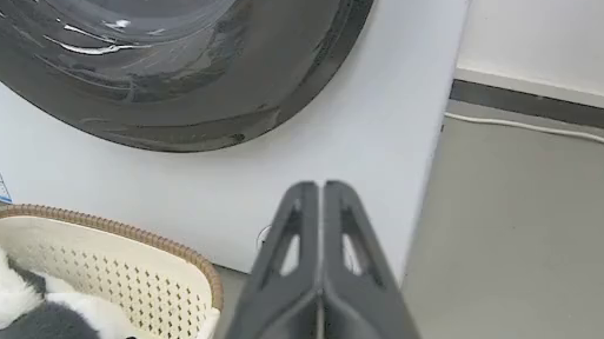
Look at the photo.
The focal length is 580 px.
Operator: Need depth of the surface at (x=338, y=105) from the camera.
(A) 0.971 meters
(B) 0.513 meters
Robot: B
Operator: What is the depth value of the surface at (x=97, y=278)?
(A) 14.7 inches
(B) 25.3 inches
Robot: B
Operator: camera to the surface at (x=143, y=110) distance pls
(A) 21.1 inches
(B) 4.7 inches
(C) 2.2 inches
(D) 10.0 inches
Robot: A
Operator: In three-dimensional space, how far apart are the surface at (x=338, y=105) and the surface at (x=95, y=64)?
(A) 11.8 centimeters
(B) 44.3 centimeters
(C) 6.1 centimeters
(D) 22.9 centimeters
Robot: D
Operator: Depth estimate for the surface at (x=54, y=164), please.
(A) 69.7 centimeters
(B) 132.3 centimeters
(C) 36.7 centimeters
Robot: A
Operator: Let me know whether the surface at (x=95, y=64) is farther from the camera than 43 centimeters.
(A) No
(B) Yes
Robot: B
